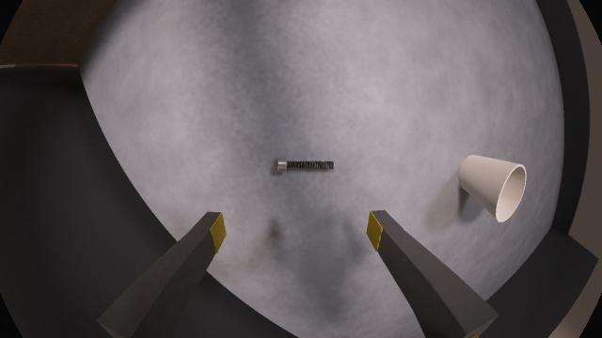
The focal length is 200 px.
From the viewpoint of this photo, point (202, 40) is 0.193 meters away.
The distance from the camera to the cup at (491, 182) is 0.183 meters.
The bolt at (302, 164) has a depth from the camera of 0.232 meters.
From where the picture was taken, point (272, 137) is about 0.234 meters away.
